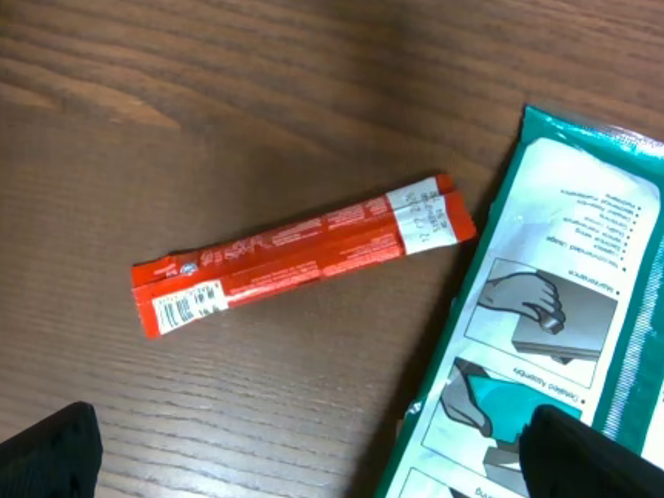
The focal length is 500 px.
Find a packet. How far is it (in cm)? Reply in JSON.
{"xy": [191, 284], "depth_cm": 22.5}
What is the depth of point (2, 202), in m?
0.235
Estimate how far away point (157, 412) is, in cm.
22.8
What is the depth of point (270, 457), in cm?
22.7
